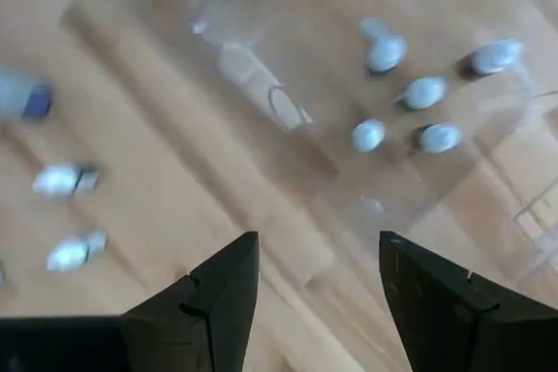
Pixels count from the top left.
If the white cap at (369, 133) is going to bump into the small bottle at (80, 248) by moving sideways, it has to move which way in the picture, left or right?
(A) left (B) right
A
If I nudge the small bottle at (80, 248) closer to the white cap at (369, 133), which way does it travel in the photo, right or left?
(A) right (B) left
A
